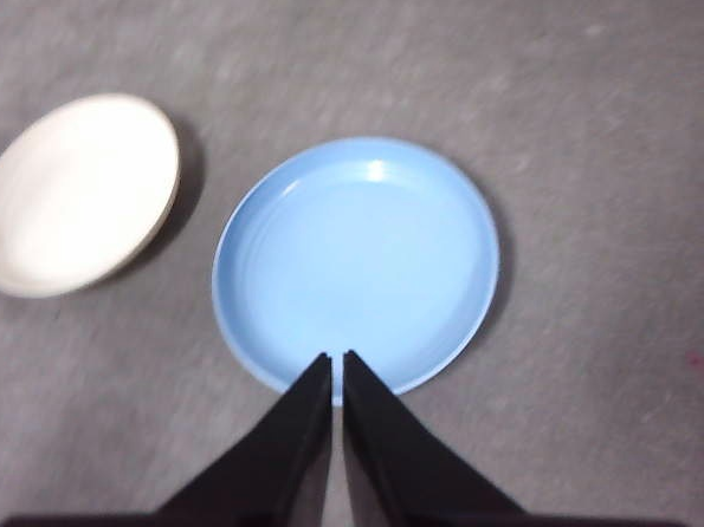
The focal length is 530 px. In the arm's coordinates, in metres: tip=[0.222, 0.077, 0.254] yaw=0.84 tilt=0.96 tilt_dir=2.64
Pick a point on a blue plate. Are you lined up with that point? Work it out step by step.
Blue plate: pixel (361, 248)
Spot straight below the gripper: (452, 491)
Error right in the picture ≈ -0.046 m
Error up in the picture ≈ 0.161 m
Picture right, in the arm's axes = (cos(yaw), sin(yaw)) = (cos(0.84), sin(0.84)) = (0.667, 0.745)
Picture up, in the arm's axes = (-sin(yaw), cos(yaw)) = (-0.745, 0.667)
Move = error right × picture right + error up × picture up = -0.046 × (0.667, 0.745) + 0.161 × (-0.745, 0.667) = (-0.151, 0.073) m
Target = tip + move = (0.222, 0.077) + (-0.151, 0.073) = (0.071, 0.150) m
Length of the move = √((-0.151)² + 0.073²) = 0.168 m
Lined up (within 0.02 m)? 0.168 ≥ 0.02, so no
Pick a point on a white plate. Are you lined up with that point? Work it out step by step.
White plate: pixel (79, 193)
Spot straight below the gripper: (452, 491)
Error right in the picture ≈ -0.298 m
Error up in the picture ≈ 0.246 m
Picture right, in the arm's axes = (cos(yaw), sin(yaw)) = (cos(0.84), sin(0.84)) = (0.667, 0.745)
Picture up, in the arm's axes = (-sin(yaw), cos(yaw)) = (-0.745, 0.667)
Move = error right × picture right + error up × picture up = -0.298 × (0.667, 0.745) + 0.246 × (-0.745, 0.667) = (-0.382, -0.058) m
Target = tip + move = (0.222, 0.077) + (-0.382, -0.058) = (-0.160, 0.019) m
Length of the move = √((-0.382)² + (-0.058)²) = 0.386 m
Lined up (within 0.02 m)? 0.386 ≥ 0.02, so no
